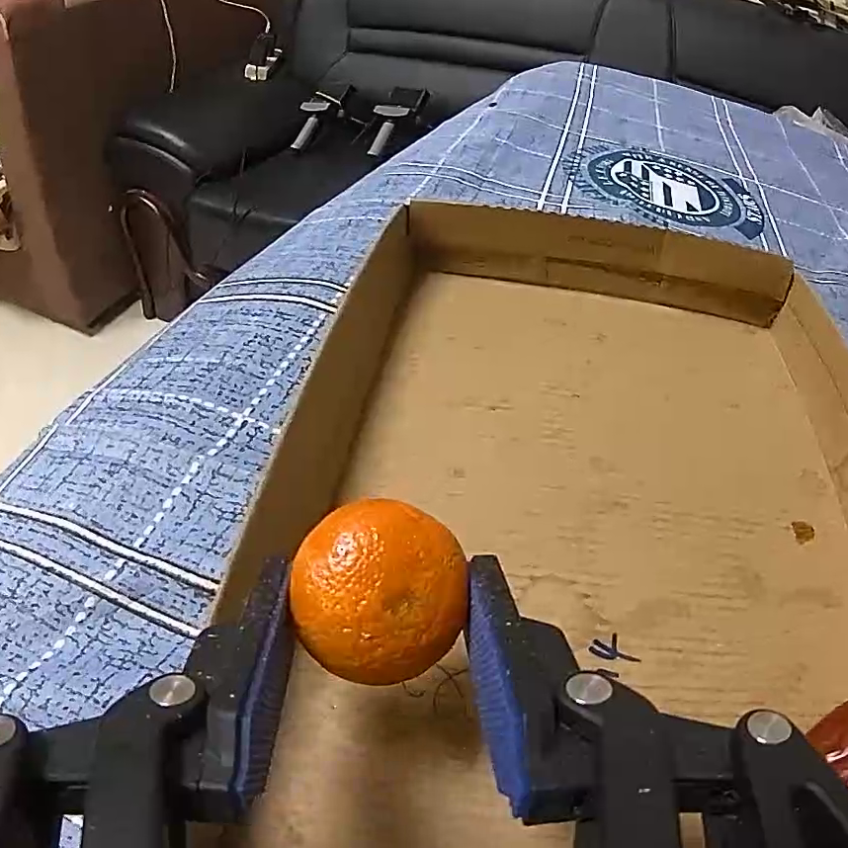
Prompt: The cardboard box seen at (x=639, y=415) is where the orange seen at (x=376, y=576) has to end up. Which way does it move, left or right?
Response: Right

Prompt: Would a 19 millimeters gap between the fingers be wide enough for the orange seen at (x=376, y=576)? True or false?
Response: False

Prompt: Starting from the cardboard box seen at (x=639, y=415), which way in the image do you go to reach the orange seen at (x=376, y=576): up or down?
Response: Down

